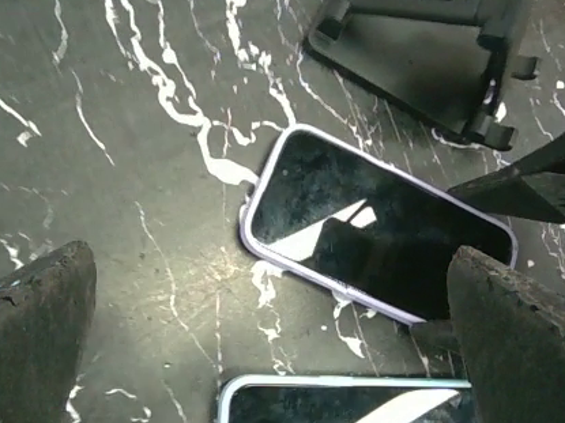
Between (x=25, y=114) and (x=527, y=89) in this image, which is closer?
(x=25, y=114)

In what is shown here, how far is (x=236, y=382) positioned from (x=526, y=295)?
197 millimetres

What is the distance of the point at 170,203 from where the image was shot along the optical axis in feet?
0.985

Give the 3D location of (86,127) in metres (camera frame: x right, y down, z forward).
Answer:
(-0.099, -0.043, 0.296)

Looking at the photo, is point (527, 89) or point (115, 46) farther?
point (527, 89)

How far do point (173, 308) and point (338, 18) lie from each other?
17.8 cm

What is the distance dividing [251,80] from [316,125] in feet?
0.146

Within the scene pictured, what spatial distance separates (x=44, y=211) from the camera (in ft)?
0.926

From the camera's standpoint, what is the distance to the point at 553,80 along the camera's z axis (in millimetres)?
388

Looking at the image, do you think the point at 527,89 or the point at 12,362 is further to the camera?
the point at 527,89

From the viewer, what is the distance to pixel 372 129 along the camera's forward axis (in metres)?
0.341

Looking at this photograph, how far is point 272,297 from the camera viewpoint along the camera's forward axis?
30.5cm

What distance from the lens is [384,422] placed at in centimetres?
29.6

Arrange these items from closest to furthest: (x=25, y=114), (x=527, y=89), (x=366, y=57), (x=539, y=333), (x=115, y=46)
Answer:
(x=539, y=333) < (x=25, y=114) < (x=115, y=46) < (x=366, y=57) < (x=527, y=89)

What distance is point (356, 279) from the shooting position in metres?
0.309

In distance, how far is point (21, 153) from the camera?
0.285m

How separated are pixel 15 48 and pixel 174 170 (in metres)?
0.102

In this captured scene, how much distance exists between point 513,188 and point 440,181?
61 millimetres

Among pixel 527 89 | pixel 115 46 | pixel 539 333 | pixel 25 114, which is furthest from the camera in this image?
pixel 527 89

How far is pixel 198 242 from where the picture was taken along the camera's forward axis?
30.0cm

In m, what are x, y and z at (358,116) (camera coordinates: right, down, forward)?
(0.044, -0.056, 0.341)

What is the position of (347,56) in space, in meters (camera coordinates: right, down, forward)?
(0.038, -0.090, 0.339)

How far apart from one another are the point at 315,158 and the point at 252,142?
35 millimetres
